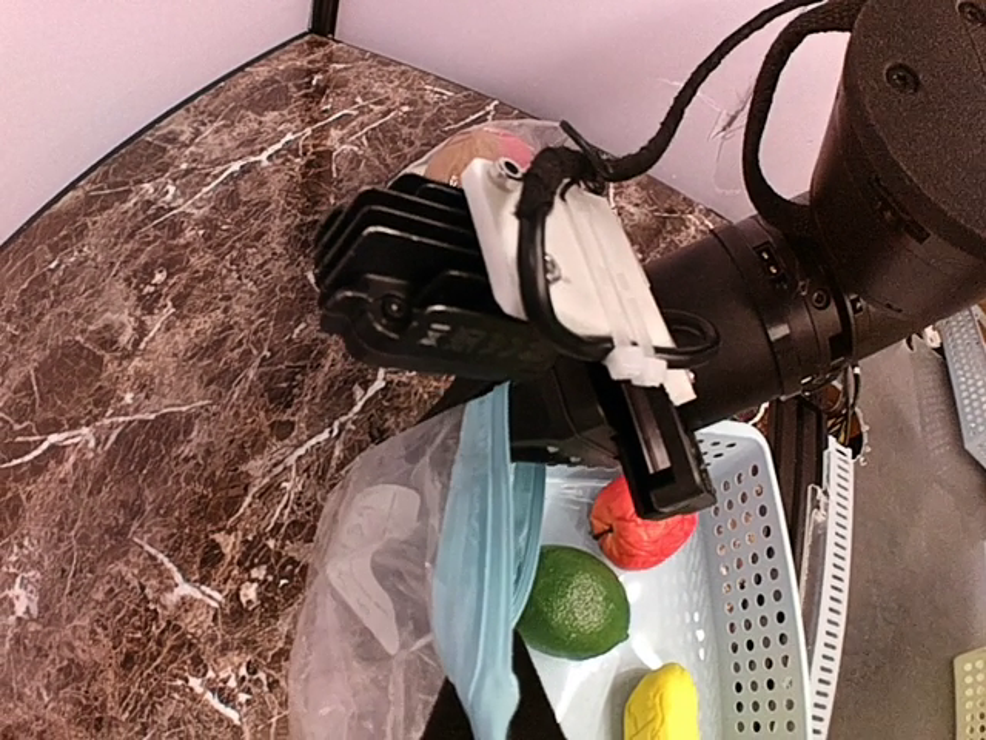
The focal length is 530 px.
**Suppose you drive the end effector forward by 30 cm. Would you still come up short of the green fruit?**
No.

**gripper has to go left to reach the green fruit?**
No.

